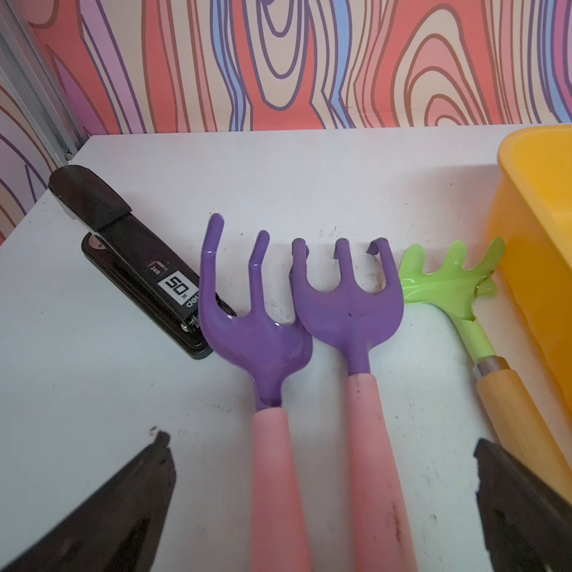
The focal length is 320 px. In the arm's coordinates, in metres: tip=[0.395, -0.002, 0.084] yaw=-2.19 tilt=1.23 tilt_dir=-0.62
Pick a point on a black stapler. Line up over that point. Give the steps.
Black stapler: at (137, 266)
Where the gripper would land: (321, 514)
Gap right in the picture ≈ -0.106 m
Gap up in the picture ≈ 0.106 m
Picture right, in the arm's axes = (cos(yaw), sin(yaw)) = (cos(-2.19), sin(-2.19)) = (-0.580, -0.814)
Picture up, in the arm's axes = (-sin(yaw), cos(yaw)) = (0.814, -0.580)
Move = gap right × picture right + gap up × picture up = -0.106 × (-0.580, -0.814) + 0.106 × (0.814, -0.580) = (0.148, 0.025) m
Goal = tip + move = (0.395, -0.002) + (0.148, 0.025) = (0.543, 0.023) m
Distance to move = √(0.148² + 0.025²) = 0.150 m
Lined up to begin with (within 0.02 m)? 0.150 ≥ 0.02, so no
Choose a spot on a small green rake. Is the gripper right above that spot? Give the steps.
Small green rake: at (450, 282)
Where the gripper would land: (321, 514)
Gap right in the picture ≈ 0.090 m
Gap up in the picture ≈ 0.123 m
Picture right, in the arm's axes = (cos(yaw), sin(yaw)) = (cos(-2.19), sin(-2.19)) = (-0.580, -0.814)
Picture up, in the arm's axes = (-sin(yaw), cos(yaw)) = (0.814, -0.580)
Move = gap right × picture right + gap up × picture up = 0.090 × (-0.580, -0.814) + 0.123 × (0.814, -0.580) = (0.048, -0.145) m
Goal = tip + move = (0.395, -0.002) + (0.048, -0.145) = (0.443, -0.147) m
Distance to move = √(0.048² + (-0.145)²) = 0.153 m
Lined up (within 0.02 m)? 0.153 ≥ 0.02, so no
